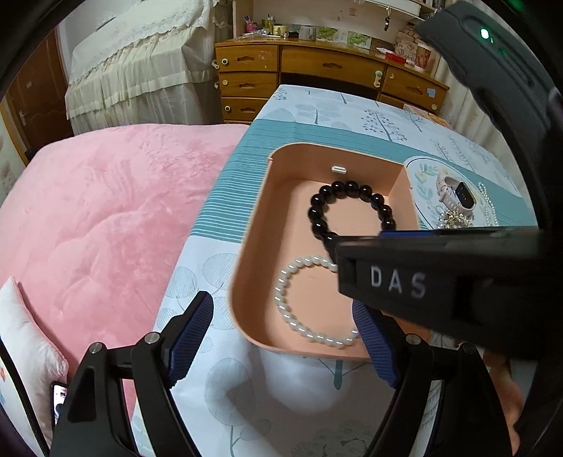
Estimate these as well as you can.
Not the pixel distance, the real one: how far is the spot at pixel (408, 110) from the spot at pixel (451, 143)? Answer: Roughly 49.5 cm.
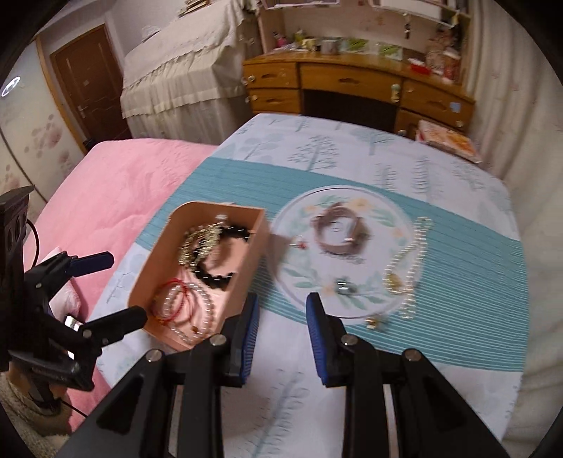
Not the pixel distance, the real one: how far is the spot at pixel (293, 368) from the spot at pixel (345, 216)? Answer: Roughly 20.2 cm.
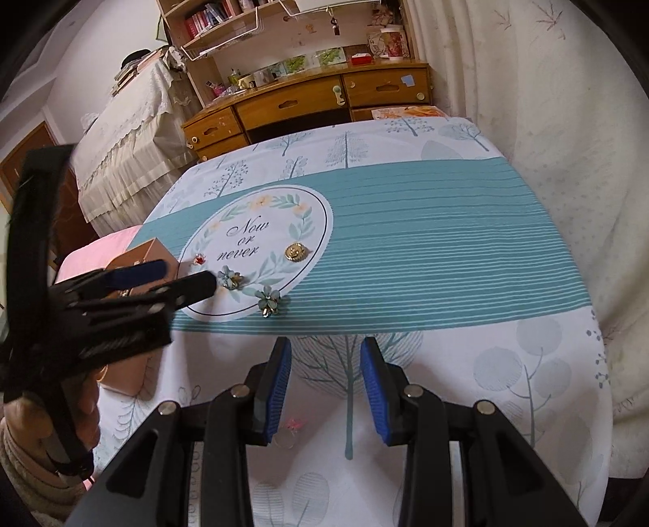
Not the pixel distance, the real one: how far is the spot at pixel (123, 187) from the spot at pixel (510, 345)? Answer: Roughly 190.3 cm.
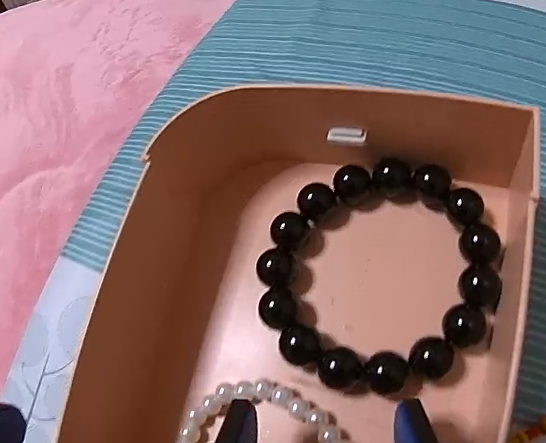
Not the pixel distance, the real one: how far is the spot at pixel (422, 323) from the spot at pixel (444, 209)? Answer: Roughly 4.6 cm.
